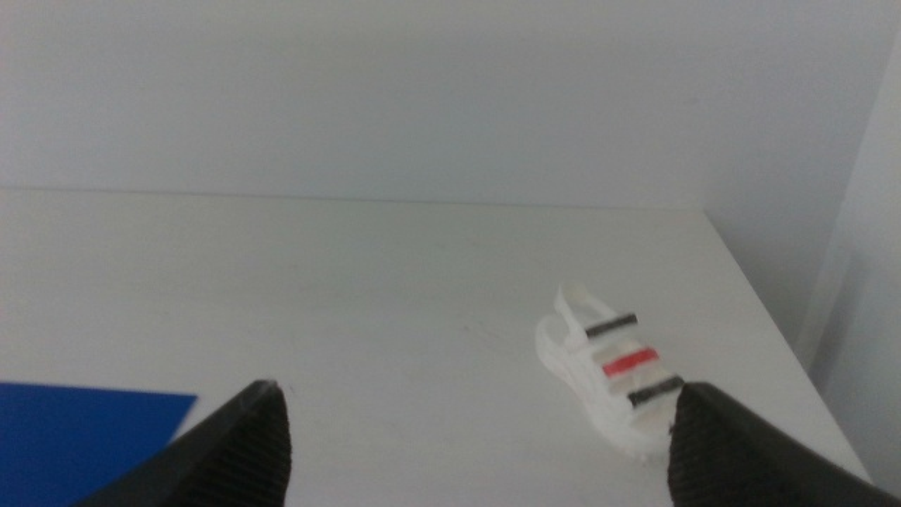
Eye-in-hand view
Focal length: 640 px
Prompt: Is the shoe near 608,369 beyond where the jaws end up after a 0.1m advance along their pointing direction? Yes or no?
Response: yes

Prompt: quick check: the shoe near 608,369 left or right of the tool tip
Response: right

